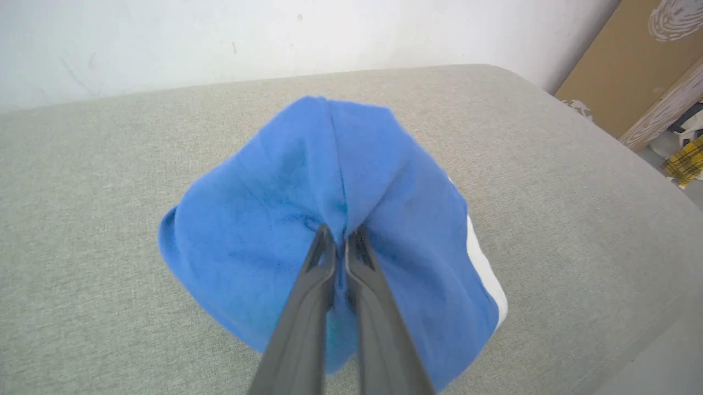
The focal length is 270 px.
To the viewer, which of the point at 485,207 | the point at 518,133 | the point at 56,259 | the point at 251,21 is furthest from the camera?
the point at 251,21

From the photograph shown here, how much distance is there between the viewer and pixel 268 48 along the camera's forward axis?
52.2 centimetres

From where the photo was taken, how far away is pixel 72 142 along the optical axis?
27.2 centimetres

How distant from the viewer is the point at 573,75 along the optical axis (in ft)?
2.941

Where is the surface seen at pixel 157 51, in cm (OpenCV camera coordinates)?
(-33.2, -23.9, 45.1)

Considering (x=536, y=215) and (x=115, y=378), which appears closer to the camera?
(x=115, y=378)

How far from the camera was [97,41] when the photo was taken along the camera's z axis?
0.406 meters

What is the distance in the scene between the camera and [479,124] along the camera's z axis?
1.241 ft

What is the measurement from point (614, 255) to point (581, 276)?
5.8 cm

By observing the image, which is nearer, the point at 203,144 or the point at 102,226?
the point at 102,226

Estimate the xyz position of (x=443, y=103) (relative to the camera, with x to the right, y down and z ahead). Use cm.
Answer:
(14.1, -13.2, 40.7)

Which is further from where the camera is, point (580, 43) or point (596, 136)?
point (580, 43)

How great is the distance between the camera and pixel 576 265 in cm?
25.1

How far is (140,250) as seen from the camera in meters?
0.197

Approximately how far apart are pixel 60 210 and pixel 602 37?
4.206 feet

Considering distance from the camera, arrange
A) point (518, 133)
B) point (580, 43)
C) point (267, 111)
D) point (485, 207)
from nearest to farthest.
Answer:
point (485, 207)
point (267, 111)
point (518, 133)
point (580, 43)

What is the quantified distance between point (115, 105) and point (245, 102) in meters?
0.154

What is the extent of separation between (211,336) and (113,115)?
29.4 centimetres

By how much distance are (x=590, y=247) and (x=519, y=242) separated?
8.3 cm

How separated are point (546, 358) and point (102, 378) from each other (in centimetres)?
30.5

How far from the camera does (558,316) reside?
0.221 metres

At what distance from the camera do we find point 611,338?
21.7 cm

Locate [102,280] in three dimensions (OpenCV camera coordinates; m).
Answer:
(-0.173, 0.063, 0.181)
